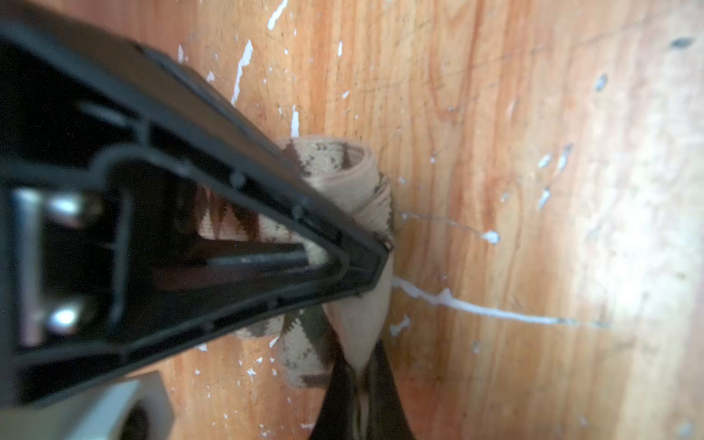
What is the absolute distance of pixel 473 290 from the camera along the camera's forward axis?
0.08 meters

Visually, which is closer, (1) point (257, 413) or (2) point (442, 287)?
(2) point (442, 287)

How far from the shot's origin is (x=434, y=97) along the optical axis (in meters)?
0.08

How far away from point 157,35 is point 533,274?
0.768 ft

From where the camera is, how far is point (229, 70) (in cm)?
12.6

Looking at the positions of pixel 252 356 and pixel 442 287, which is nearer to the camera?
pixel 442 287

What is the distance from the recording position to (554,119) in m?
0.06

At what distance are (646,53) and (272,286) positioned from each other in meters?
0.10

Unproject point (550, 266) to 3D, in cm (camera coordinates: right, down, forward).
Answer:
(5.2, 1.3, 6.6)

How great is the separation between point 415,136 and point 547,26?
40mm

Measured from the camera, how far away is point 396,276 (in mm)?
90

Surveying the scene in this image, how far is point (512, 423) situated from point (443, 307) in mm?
37

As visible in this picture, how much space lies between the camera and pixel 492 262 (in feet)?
0.24

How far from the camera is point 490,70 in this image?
6.8cm

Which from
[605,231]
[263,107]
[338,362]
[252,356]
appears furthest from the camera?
[252,356]

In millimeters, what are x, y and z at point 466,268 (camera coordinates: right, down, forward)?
(34, 16, 78)

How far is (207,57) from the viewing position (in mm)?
134
